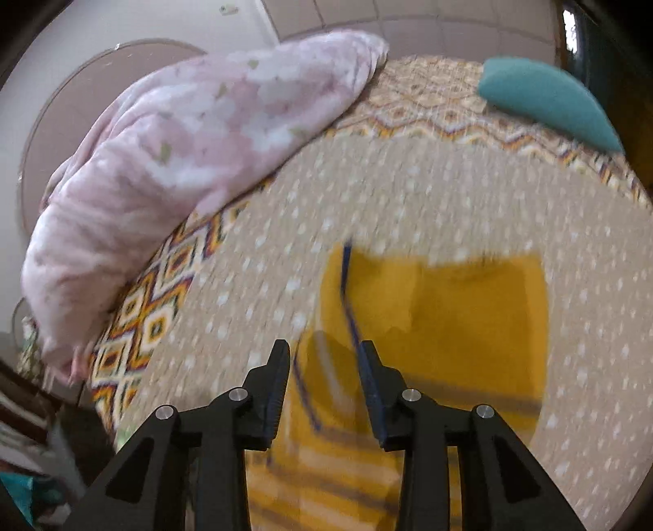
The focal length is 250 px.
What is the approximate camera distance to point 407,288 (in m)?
0.249

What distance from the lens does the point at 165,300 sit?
0.342m

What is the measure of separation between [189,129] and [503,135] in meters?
0.580

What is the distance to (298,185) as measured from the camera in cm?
38.4

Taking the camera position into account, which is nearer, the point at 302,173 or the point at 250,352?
the point at 250,352

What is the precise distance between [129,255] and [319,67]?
56.6 centimetres

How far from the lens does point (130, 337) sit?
0.333m

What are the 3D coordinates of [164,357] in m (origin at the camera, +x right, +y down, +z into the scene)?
(-0.213, 0.103, 0.279)

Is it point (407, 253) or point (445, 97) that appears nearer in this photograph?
point (407, 253)

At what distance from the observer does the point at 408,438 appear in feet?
0.202

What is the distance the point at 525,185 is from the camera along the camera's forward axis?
25.9 centimetres

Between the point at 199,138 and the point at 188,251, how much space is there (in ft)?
0.644

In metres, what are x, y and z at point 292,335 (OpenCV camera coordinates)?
(-0.031, 0.056, 0.251)

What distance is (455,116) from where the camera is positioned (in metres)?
0.406

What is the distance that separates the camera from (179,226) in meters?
0.452

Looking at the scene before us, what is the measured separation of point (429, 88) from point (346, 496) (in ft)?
2.888

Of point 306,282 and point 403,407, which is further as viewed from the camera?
point 306,282

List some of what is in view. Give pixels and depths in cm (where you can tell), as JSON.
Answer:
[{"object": "cushion", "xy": [547, 98]}, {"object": "blanket", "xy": [184, 155], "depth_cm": 33.1}]
